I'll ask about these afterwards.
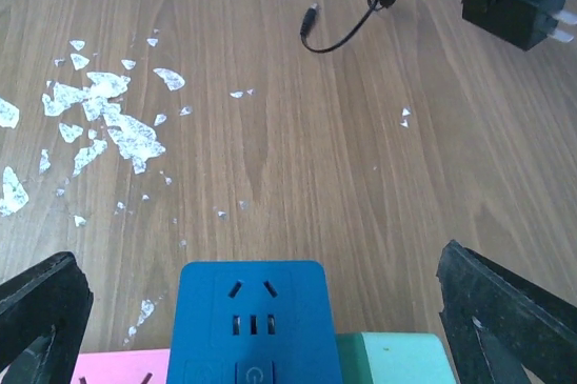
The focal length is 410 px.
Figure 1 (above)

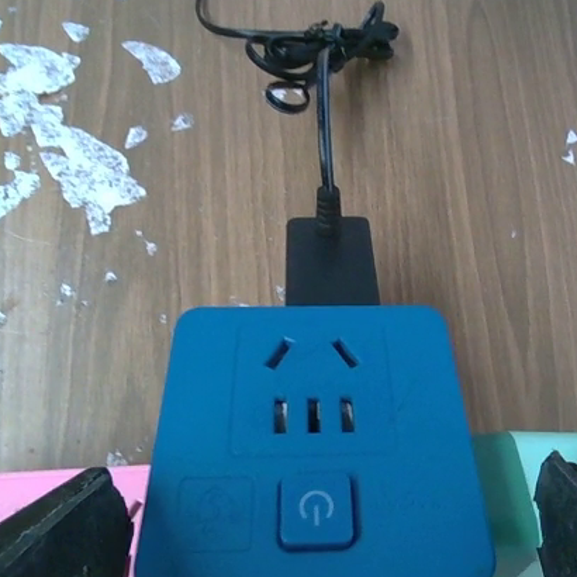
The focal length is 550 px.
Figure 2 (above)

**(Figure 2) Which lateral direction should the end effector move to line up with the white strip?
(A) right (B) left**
B

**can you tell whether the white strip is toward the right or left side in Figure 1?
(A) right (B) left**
B

